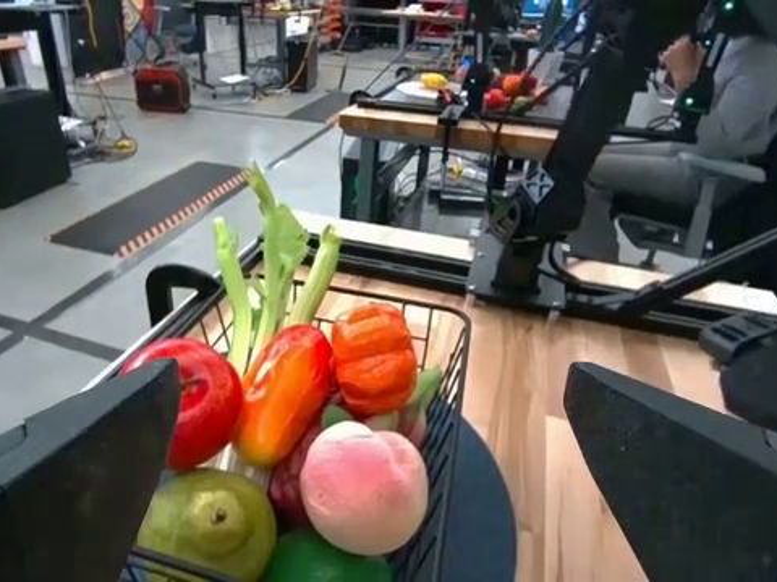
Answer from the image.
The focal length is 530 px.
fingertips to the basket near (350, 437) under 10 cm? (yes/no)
no
